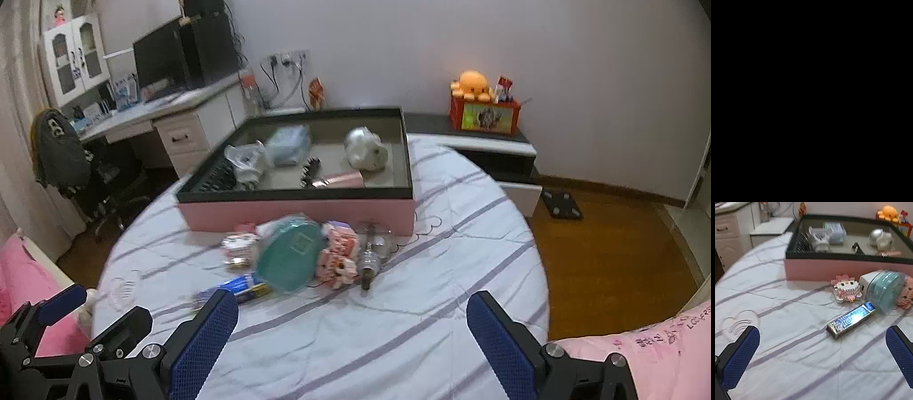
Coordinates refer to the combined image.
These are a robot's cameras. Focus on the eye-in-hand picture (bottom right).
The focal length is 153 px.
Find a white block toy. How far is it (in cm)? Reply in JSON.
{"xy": [847, 290], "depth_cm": 23.5}
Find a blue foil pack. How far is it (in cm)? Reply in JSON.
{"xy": [851, 319], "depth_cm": 20.4}
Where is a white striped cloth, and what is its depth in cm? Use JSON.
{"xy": [800, 367], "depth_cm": 15.8}
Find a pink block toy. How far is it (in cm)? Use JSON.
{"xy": [910, 292], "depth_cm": 22.0}
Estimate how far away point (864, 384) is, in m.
0.142
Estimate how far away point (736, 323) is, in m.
0.196
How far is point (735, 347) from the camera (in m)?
0.075
